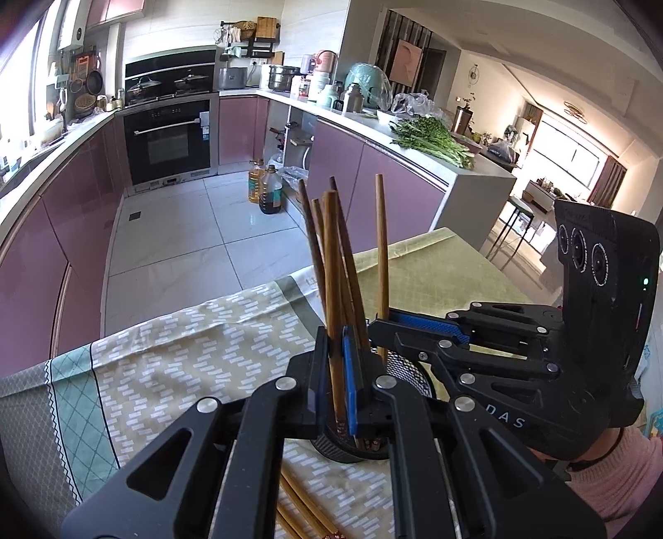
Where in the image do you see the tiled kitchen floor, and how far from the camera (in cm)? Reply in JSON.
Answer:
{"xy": [178, 232], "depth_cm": 143.4}

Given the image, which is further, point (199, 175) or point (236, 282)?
point (199, 175)

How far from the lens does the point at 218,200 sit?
1764 mm

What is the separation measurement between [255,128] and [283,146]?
24.22 inches

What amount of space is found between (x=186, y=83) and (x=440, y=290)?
7.495 feet

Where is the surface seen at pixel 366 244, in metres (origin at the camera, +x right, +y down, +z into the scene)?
(0.140, -0.103, 1.093)

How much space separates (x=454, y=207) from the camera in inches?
28.75

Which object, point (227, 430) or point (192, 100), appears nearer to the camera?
point (227, 430)

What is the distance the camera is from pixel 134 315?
3.173ft

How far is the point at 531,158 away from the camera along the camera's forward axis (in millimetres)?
4607

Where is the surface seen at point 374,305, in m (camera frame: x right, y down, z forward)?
(0.053, 0.049, 0.334)

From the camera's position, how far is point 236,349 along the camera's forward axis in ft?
0.836

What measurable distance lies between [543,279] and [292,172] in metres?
3.156

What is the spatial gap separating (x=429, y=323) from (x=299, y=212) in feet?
5.183

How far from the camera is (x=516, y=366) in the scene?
92mm

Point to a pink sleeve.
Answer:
(621, 477)

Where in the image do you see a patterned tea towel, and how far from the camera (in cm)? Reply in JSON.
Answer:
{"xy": [199, 356], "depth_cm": 23.6}

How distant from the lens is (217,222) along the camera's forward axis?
1.573 m

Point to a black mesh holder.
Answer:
[416, 378]

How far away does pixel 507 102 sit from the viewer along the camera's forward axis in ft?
13.076

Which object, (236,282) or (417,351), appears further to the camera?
(236,282)
